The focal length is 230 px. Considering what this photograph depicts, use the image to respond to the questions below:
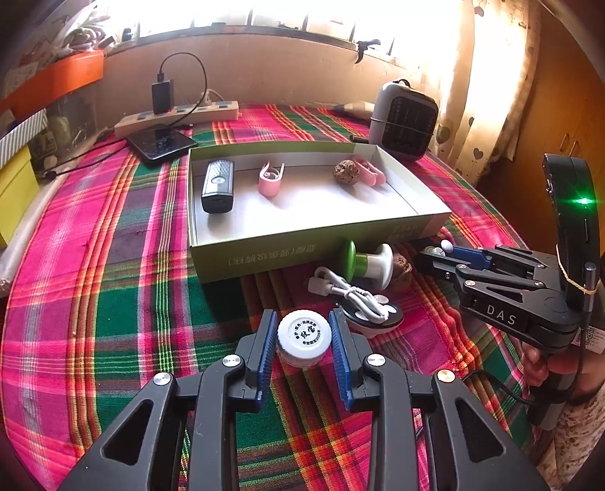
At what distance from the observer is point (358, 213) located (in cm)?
22.8

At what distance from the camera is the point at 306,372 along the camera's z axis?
0.402ft

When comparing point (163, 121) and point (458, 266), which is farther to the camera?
point (163, 121)

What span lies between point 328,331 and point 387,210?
0.583 ft

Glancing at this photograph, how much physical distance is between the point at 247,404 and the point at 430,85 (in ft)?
2.423

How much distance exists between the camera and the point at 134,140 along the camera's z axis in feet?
0.872

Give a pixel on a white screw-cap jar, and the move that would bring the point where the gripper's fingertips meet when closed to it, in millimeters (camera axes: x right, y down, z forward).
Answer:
(304, 336), offset (1, 4, -22)

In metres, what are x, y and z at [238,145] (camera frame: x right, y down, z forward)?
(-0.068, -0.119, 0.222)

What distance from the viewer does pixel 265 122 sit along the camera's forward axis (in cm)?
38.0

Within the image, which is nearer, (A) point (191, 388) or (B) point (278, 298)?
(A) point (191, 388)

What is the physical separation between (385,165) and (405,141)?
0.113m

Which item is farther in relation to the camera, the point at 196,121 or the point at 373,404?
the point at 196,121

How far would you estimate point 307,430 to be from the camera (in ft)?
0.326

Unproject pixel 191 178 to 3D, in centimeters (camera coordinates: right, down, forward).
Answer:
(-10.4, -7.4, 19.3)

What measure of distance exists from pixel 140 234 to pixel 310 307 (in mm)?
154

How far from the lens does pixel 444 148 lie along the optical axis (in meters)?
0.477

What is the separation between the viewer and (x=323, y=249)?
6.54 inches

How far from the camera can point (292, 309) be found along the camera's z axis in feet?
0.486

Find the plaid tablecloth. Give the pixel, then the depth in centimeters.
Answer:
[114,302], 12.2 centimeters
